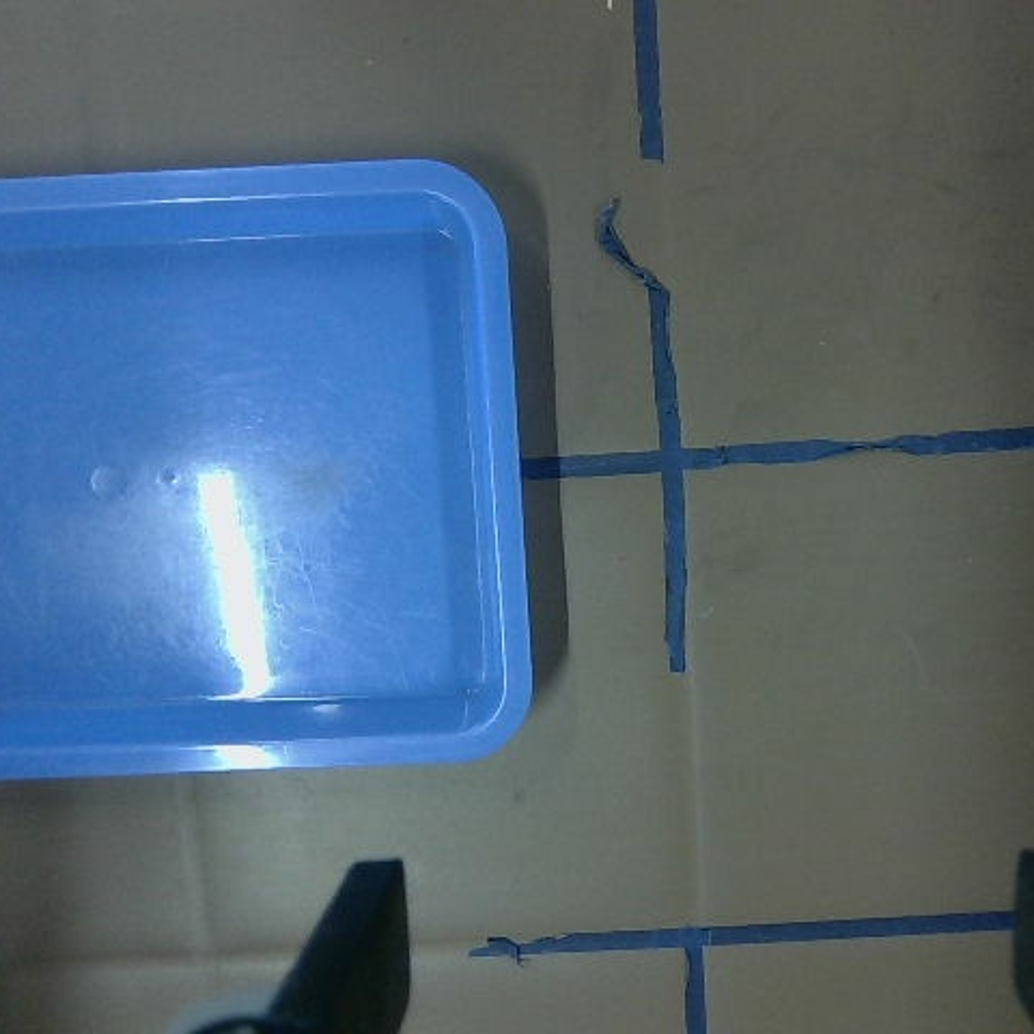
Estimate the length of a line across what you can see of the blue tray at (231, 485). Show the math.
Real size ≈ 26.4 cm
Edges: (212, 170), (235, 767)
Size in pixels = √((235 − 212)² + (767 − 170)²) = 597 px
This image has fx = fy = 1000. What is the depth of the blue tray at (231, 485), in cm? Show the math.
Depth = focal length × real size ÷ size in pixels = 1000 × 26.4 ÷ 597 = 44.2 cm
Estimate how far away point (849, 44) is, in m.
0.436
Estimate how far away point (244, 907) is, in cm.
49.8
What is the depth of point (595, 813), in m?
0.490
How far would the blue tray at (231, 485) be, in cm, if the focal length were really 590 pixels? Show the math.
Depth = focal length × real size ÷ size in pixels = 590 × 26.4 ÷ 597 = 26.1 cm
